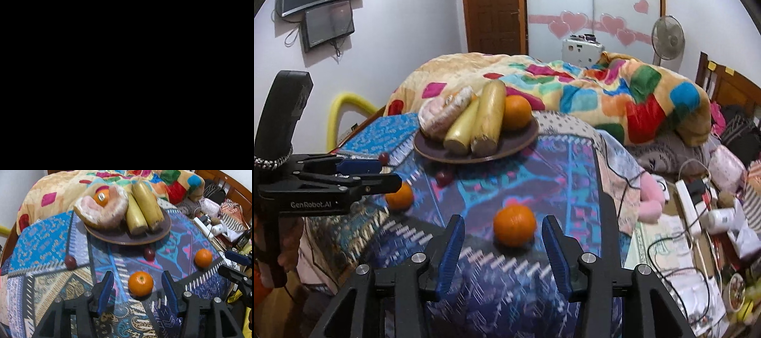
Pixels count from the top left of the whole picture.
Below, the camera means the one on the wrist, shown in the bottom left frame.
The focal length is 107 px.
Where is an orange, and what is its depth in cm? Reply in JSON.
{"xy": [140, 283], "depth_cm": 12.2}
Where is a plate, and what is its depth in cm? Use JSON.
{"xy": [160, 236], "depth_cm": 18.5}
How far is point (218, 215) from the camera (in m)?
0.751
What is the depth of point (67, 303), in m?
0.057
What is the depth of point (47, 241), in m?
0.174
